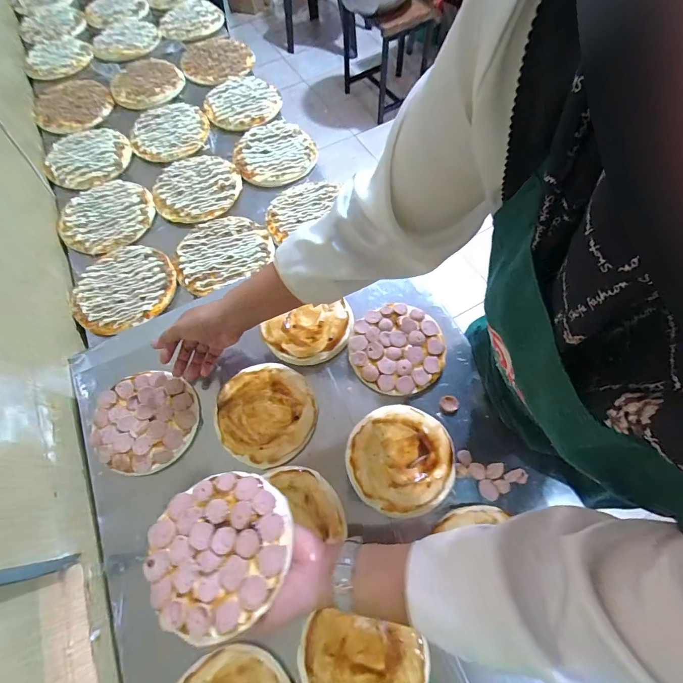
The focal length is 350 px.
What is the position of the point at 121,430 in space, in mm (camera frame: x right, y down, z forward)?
(-319, 128, 509)

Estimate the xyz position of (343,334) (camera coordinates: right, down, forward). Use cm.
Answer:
(0.4, -1.1, 57.3)

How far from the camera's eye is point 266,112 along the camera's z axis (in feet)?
3.123

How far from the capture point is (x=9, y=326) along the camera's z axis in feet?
2.125

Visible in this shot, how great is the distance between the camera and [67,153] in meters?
0.891

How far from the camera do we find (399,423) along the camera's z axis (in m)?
0.509

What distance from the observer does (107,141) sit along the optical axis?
916 mm

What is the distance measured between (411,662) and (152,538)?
0.322m

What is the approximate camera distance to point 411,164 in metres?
0.325

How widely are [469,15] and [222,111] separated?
0.958 m

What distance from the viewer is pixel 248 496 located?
1.258 feet

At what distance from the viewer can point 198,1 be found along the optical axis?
127.3 cm

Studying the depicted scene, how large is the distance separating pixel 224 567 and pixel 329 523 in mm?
155

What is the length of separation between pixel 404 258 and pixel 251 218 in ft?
1.748

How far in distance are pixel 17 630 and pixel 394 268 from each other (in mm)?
552

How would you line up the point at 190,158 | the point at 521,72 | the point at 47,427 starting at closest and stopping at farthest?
the point at 521,72 → the point at 47,427 → the point at 190,158

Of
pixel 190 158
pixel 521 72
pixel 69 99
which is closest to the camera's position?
pixel 521 72

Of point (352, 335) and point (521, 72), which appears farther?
point (352, 335)

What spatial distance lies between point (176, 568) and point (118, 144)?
3.343 feet

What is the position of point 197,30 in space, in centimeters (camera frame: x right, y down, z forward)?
(-47.2, -102.1, 115.3)

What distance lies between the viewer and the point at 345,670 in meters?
0.395

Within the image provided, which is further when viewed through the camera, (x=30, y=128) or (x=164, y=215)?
(x=30, y=128)

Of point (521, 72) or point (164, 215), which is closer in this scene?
point (521, 72)
